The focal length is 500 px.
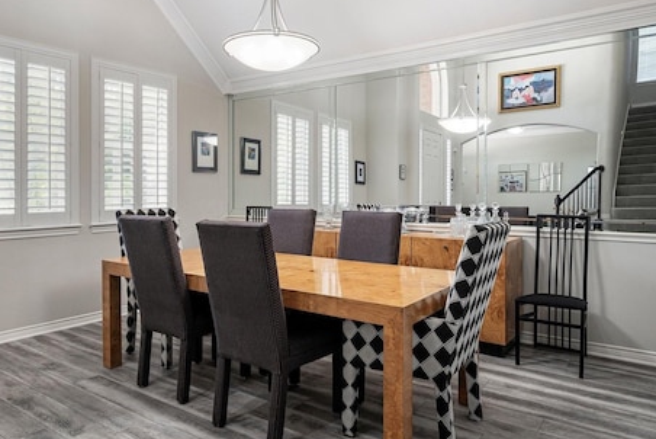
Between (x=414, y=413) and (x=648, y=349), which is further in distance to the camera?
(x=648, y=349)

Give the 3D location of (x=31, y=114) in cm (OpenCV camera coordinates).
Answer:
(-240, -85, 389)

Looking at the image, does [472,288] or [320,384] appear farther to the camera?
[320,384]

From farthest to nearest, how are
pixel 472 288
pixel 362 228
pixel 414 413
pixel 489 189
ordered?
pixel 489 189, pixel 362 228, pixel 414 413, pixel 472 288

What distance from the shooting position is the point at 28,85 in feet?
12.7

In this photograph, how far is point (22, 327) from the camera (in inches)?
156

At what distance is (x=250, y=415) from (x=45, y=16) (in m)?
3.55

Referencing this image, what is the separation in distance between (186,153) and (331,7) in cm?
211

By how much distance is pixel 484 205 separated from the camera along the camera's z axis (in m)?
4.06

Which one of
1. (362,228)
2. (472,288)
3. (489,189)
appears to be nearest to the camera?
(472,288)

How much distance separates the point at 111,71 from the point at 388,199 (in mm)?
2834

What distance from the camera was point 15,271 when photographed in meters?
3.91

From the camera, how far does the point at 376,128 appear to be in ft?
16.0

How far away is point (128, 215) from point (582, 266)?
3.15m

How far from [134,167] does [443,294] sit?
3.49 m

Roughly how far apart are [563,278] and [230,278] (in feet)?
8.74

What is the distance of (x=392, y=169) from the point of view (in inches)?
187

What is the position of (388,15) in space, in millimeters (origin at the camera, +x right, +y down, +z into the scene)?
(517, -1769, 4323)

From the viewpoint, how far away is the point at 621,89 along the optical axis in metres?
3.62

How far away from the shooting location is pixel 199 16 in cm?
494

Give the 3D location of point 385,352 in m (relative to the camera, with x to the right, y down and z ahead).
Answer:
(0.23, 0.54, 2.06)

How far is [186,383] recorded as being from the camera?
2.75m

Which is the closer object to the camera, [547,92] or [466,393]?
[466,393]
